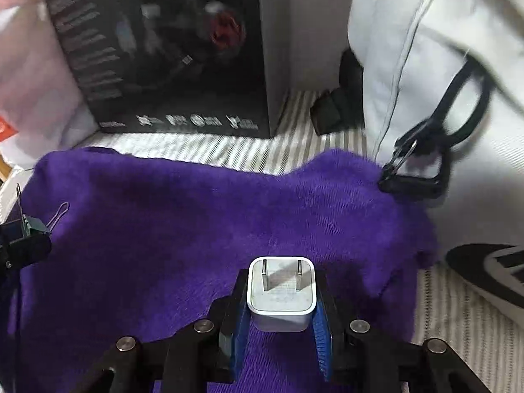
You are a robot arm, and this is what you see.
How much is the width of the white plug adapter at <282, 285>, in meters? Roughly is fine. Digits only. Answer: 0.03
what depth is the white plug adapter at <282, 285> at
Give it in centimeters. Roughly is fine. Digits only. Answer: 10
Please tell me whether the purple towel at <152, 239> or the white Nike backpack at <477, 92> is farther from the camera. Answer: purple towel
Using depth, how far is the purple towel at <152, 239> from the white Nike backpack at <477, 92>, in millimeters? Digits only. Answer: 196
